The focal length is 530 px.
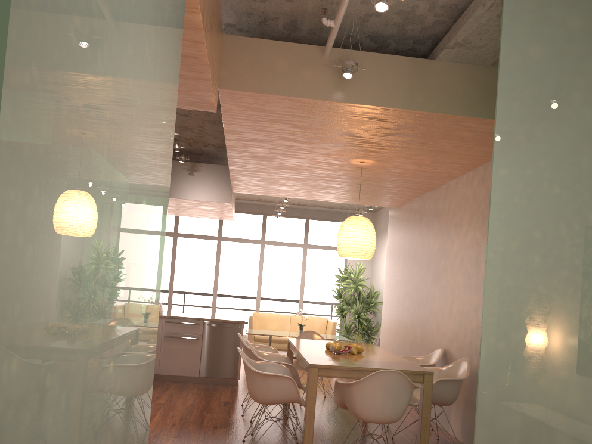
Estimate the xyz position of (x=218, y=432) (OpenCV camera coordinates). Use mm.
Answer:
(-726, 1966, 4749)

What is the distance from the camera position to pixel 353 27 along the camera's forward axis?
389cm

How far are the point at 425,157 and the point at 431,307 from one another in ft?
6.64

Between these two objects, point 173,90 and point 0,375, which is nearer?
point 0,375

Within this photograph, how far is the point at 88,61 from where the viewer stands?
939mm

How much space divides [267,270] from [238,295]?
915 mm

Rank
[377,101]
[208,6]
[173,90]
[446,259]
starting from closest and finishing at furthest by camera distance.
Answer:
1. [173,90]
2. [208,6]
3. [377,101]
4. [446,259]

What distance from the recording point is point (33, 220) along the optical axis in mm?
734

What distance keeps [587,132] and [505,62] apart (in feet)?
1.98

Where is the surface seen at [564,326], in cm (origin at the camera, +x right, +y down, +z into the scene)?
(147, 57, 285)

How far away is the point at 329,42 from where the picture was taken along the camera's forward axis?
12.4ft

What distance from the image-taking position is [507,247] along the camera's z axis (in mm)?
2870

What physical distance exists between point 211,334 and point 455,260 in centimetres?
340

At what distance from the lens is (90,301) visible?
103cm

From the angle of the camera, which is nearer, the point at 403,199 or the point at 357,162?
the point at 357,162

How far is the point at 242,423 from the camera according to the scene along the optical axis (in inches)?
203

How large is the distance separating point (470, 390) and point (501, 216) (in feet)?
9.20

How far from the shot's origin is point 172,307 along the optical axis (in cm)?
1209

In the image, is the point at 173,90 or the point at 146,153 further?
the point at 173,90

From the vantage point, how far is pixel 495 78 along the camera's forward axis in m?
4.12

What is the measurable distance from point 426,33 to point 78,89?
3698 mm

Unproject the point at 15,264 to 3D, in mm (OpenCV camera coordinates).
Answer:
(-365, 55, 681)

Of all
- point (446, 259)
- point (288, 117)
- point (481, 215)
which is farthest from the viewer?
point (446, 259)
